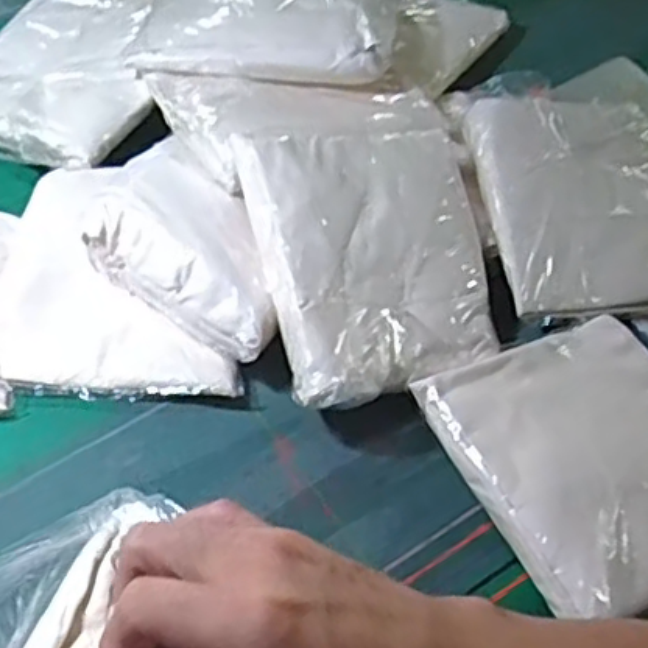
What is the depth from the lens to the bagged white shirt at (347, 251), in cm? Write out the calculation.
Opposite edges: (305, 118), (377, 398)
True size parallel to the image plane ≈ 24.0 cm
Apparent size = √((377 − 305)² + (398 − 118)²) = 289 px
Focal length ≈ 870 px
Distance = focal length × true size / apparent size = 870 × 24.0 / 289 = 72.2 cm
